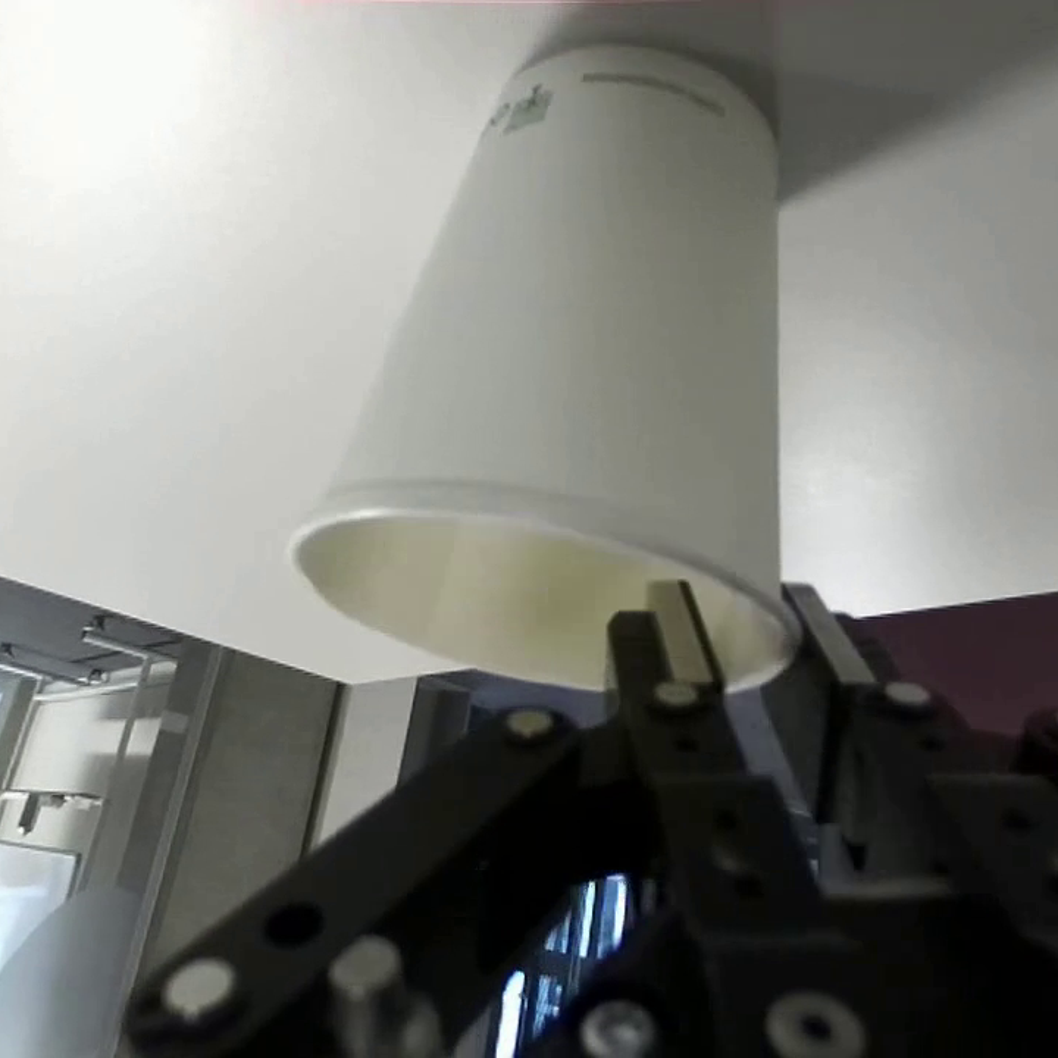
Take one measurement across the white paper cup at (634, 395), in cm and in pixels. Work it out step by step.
Real span ≈ 11.0 cm
Endpoints: (503, 675), (764, 119)
Apparent span = √((764 - 503)² + (675 - 119)²) = 614 px
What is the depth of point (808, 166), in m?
0.183
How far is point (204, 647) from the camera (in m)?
3.679
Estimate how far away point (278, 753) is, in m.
3.549
